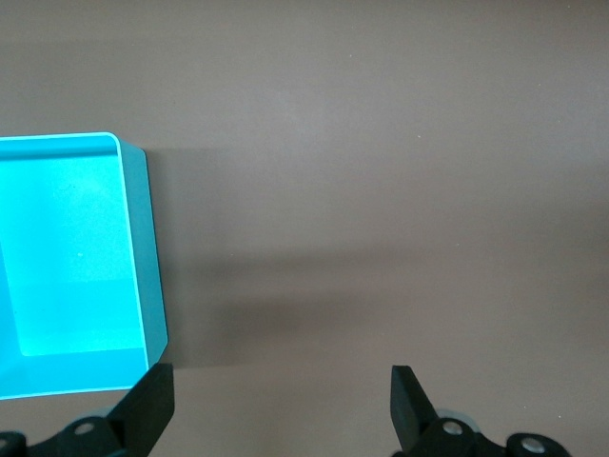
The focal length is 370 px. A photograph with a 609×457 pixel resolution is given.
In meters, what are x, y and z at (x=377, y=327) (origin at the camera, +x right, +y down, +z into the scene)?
(0.108, 0.146, 0.571)

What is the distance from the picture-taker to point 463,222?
55.1 cm

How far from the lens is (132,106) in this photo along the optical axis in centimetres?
50.2

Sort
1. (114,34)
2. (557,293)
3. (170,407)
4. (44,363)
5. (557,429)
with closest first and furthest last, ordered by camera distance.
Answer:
1. (170,407)
2. (114,34)
3. (44,363)
4. (557,293)
5. (557,429)

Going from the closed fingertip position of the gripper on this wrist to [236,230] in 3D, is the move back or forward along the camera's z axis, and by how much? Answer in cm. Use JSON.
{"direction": "forward", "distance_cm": 37.2}

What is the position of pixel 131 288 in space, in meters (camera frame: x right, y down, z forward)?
(-0.256, 0.082, 0.536)

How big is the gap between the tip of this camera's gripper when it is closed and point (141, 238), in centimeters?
37.4

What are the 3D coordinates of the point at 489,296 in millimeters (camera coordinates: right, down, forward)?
(284, 100, 572)

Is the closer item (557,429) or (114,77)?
(114,77)

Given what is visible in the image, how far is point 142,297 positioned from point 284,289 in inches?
7.79

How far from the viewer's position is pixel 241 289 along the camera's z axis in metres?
0.551

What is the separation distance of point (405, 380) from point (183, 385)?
1.734 feet

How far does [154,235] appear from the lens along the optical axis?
530mm

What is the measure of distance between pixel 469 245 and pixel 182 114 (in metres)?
0.459

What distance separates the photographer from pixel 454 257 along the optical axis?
55.9 cm

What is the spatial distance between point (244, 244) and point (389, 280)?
8.87 inches

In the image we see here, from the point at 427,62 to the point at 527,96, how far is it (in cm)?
15.5

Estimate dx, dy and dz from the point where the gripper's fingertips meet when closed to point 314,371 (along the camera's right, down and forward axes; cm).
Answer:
(2.1, 15.6, 41.5)

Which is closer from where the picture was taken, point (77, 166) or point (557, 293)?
point (77, 166)

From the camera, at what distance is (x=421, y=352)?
0.582 metres

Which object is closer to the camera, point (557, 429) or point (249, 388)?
point (249, 388)

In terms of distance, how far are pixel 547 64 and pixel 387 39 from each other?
0.763 ft

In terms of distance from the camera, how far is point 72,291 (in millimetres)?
530

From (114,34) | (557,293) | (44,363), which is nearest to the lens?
(114,34)

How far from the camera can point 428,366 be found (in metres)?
0.587

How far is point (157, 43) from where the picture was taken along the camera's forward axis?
49.0 centimetres

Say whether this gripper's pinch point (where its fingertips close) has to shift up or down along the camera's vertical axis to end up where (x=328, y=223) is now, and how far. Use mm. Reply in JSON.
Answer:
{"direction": "up", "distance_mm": 76}
